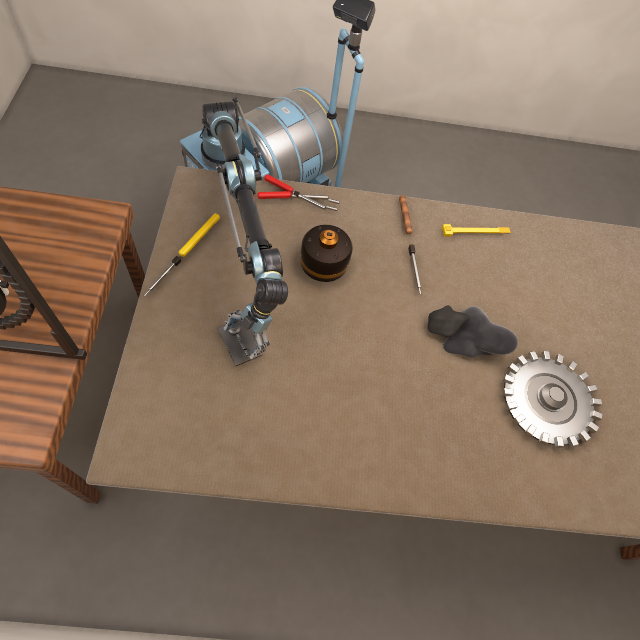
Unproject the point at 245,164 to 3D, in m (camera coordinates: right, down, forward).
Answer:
(-0.264, -0.550, 1.831)

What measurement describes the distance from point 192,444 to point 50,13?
9.710ft

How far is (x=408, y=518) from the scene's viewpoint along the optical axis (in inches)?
90.27

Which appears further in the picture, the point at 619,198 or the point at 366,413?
the point at 619,198

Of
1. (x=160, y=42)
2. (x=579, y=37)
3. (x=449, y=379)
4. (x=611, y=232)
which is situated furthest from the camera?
(x=160, y=42)

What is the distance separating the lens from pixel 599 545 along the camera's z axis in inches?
91.57

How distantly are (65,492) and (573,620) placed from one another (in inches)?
86.78

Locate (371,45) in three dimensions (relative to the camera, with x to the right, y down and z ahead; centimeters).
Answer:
(31.3, -166.6, 314.1)

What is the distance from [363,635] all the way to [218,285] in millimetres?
1494

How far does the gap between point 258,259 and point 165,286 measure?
1.584 ft

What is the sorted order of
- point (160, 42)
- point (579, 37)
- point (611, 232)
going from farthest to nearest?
point (160, 42), point (579, 37), point (611, 232)

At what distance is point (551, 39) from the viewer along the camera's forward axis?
302.5 centimetres

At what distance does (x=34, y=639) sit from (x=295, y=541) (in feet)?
3.452

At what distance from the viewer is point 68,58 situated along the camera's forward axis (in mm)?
3374

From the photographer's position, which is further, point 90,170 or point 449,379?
point 90,170

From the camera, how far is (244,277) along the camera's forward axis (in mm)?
1931

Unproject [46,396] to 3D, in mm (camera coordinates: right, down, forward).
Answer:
(-866, 242, 1638)

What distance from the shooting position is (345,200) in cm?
216.7

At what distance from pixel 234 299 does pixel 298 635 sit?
134.3cm

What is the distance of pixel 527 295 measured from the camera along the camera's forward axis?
2.032 meters

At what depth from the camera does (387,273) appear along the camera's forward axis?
2011 millimetres

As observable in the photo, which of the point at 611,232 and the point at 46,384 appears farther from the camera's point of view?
the point at 611,232

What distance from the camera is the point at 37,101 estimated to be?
326.7 cm
